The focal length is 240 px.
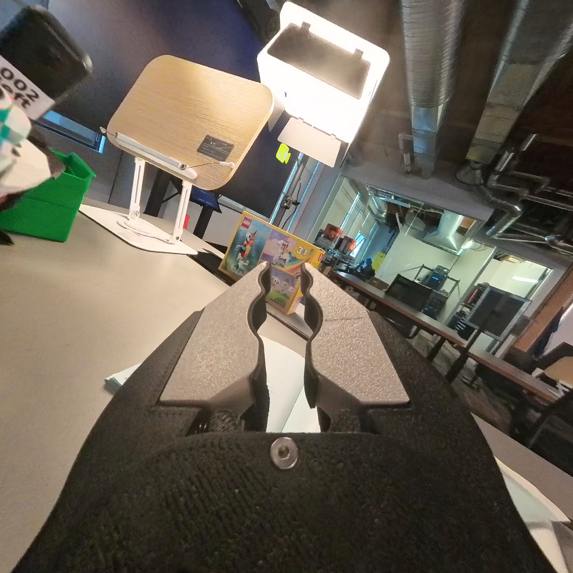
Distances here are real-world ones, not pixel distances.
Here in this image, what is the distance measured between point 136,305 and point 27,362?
0.118m

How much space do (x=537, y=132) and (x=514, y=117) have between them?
2.484 ft

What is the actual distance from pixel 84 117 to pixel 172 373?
1564 mm

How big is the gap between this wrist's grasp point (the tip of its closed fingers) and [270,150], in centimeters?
216.8

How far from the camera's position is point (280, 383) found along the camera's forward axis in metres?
0.251

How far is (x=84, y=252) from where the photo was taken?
0.332 m

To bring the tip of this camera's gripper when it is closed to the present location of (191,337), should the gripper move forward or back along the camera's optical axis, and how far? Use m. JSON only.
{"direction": "back", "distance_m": 0.070}

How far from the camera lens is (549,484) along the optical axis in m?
0.321

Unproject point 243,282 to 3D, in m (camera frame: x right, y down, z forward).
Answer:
(-0.020, -0.002, 0.113)

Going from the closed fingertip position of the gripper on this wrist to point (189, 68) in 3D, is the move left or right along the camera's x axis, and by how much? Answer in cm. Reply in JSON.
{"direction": "left", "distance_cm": 20.7}

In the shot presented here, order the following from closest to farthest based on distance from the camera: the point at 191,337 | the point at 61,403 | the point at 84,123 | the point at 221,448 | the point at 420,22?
the point at 221,448 → the point at 191,337 → the point at 61,403 → the point at 84,123 → the point at 420,22

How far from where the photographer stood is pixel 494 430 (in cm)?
40.3

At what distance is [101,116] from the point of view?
1132 mm

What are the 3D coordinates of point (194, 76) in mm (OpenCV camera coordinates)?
(-195, -445, 509)

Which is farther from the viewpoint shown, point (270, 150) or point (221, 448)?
point (270, 150)

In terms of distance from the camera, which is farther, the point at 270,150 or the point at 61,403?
the point at 270,150

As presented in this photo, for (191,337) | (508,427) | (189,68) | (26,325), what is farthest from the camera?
(508,427)

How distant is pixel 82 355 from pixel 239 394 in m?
0.183

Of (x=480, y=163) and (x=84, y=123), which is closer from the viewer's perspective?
(x=84, y=123)

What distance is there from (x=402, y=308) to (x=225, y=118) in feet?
6.699

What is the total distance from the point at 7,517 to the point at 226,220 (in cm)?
380.6

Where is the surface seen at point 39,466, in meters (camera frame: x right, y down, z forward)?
(-0.119, 0.086, 0.116)

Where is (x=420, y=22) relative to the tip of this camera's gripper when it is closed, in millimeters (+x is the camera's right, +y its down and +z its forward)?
(1048, -2046, 1725)

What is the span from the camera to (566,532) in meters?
0.245

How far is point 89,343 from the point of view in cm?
19.5

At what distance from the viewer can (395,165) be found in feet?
15.417

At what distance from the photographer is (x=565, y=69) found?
7.491 feet
